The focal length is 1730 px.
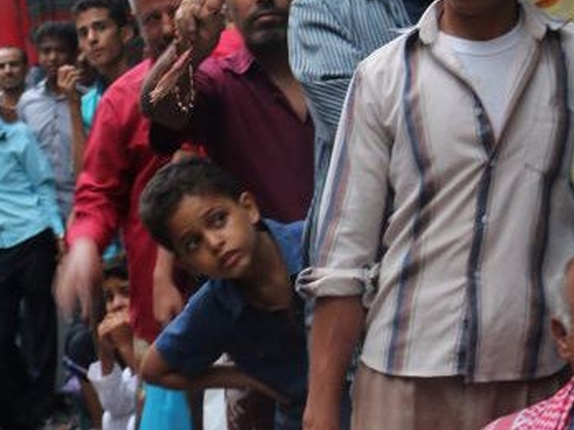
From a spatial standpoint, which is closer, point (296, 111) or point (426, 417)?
point (426, 417)

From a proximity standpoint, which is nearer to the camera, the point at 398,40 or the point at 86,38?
the point at 398,40

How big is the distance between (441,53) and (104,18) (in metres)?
3.55

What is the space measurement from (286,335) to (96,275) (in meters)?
0.66

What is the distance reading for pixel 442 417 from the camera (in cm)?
330

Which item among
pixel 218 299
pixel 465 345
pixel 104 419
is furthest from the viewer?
pixel 104 419

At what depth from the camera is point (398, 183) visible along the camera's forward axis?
10.9ft

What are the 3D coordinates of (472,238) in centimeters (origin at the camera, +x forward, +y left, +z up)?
(326, -35, -4)

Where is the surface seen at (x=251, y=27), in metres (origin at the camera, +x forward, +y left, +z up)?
(4.31, 0.09, 0.47)

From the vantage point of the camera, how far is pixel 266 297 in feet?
12.8

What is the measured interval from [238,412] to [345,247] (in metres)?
1.12

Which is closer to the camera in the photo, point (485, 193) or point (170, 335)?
point (485, 193)

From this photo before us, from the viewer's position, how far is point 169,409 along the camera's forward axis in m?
5.00

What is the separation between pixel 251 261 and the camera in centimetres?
382

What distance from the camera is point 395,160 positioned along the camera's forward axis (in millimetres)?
3324

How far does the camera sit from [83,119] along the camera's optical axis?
295 inches

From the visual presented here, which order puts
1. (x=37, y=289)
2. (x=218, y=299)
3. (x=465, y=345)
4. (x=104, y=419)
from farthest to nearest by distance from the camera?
(x=37, y=289) > (x=104, y=419) > (x=218, y=299) > (x=465, y=345)

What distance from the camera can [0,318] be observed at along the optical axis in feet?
28.4

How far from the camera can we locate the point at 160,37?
5.23m

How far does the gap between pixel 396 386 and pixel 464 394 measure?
13cm

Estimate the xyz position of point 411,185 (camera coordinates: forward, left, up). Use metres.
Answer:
(3.30, -0.24, 0.06)

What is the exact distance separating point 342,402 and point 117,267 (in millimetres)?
2319

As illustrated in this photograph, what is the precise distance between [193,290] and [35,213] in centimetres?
382
